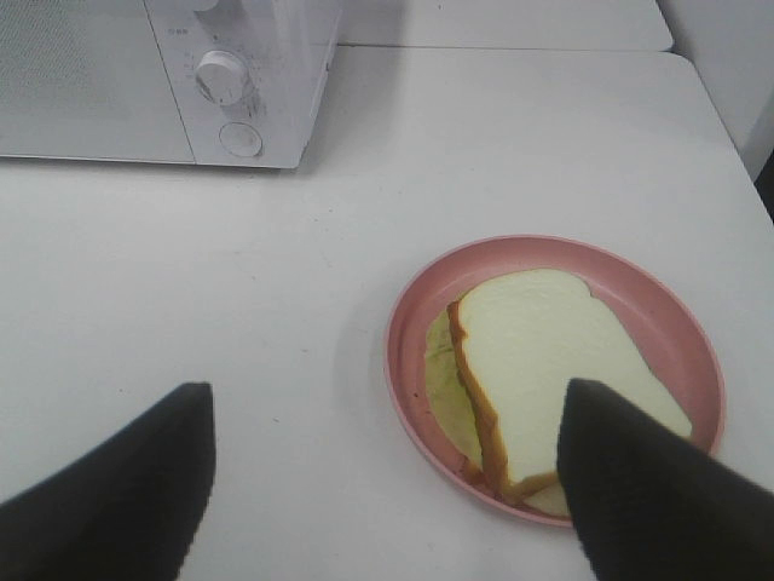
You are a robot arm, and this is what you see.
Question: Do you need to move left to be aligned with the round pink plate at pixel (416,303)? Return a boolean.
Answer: false

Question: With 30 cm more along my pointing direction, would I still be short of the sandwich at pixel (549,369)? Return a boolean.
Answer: false

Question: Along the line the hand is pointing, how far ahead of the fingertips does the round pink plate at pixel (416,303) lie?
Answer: 28.4 cm

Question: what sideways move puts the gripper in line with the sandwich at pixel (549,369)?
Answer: right 9.8 cm

